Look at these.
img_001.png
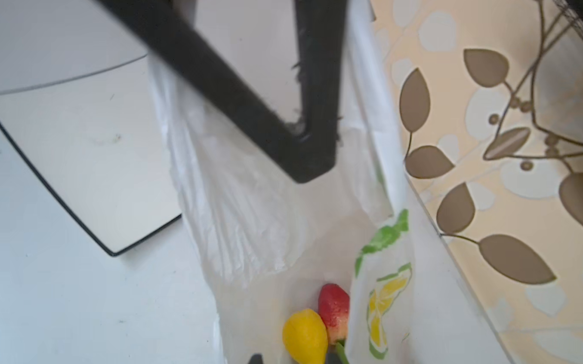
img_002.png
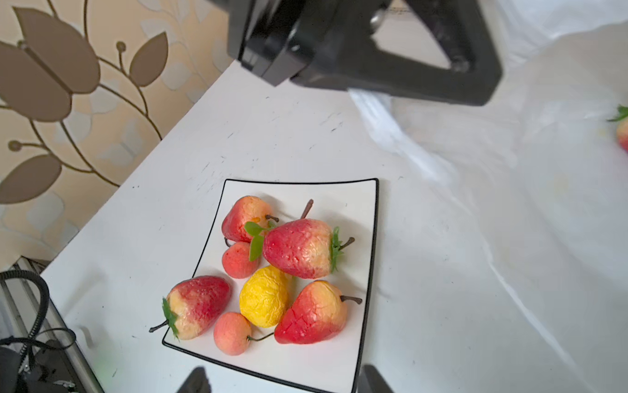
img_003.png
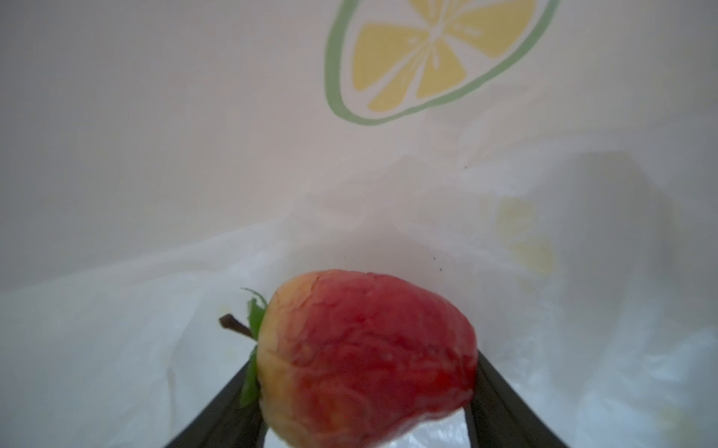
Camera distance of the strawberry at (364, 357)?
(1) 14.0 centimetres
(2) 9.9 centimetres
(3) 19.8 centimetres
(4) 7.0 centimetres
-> 4
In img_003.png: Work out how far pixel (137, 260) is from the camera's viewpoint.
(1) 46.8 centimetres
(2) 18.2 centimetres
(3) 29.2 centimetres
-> 2
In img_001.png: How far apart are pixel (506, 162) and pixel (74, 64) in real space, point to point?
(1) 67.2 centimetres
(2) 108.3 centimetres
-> 1
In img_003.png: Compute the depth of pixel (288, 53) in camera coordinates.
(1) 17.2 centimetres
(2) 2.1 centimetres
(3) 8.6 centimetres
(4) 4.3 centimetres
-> 1
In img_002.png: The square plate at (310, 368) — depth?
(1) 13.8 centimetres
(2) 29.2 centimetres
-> 2
